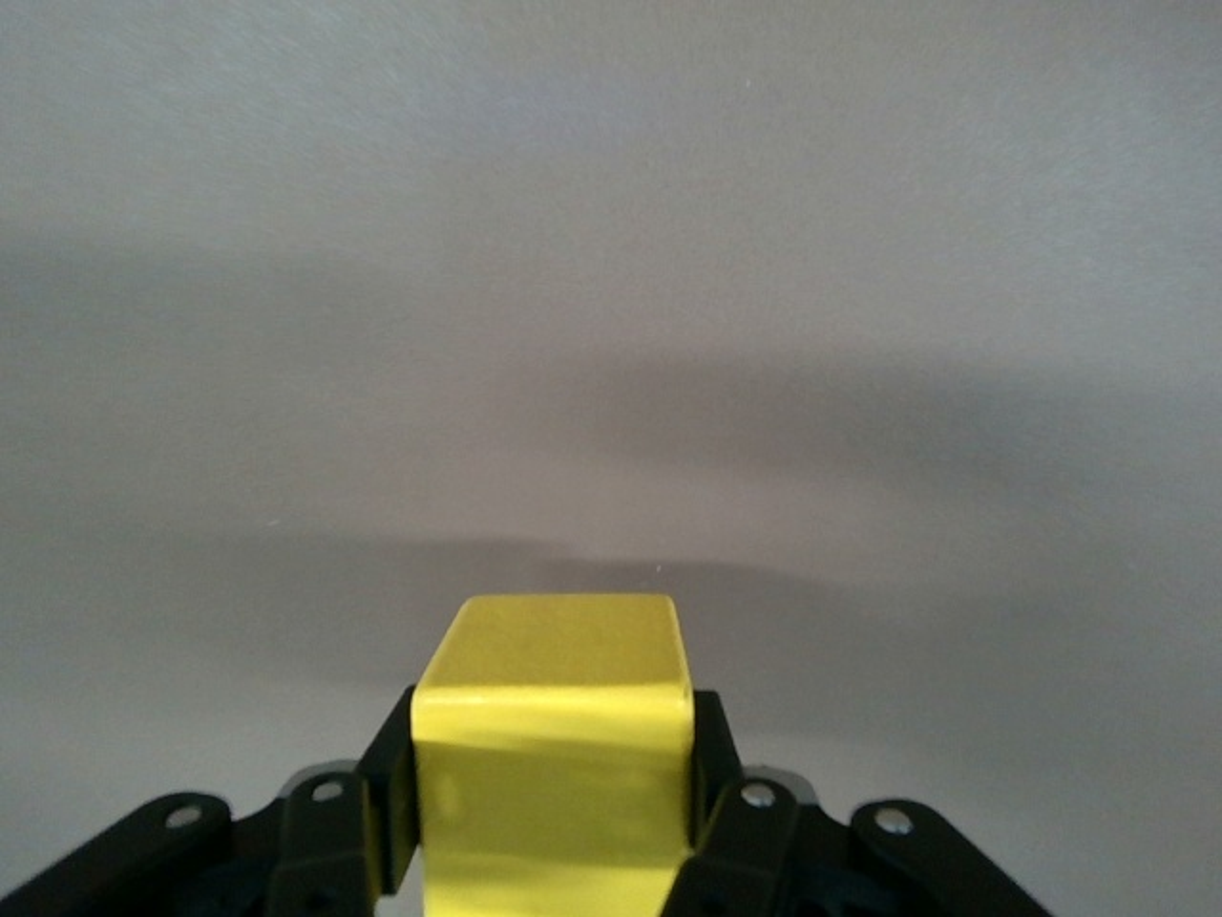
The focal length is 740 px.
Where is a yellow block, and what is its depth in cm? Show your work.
Location: (554, 698)
Opposite edges: (417, 755), (688, 755)
Size in pixels = 688 − 417 = 271 px
Real size ≈ 4.9 cm
Distance from the camera = focal length × real size / size in pixels = 740 × 4.9 / 271 = 13.4 cm
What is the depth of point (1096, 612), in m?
0.22
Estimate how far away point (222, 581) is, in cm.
22.4
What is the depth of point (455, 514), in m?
0.22
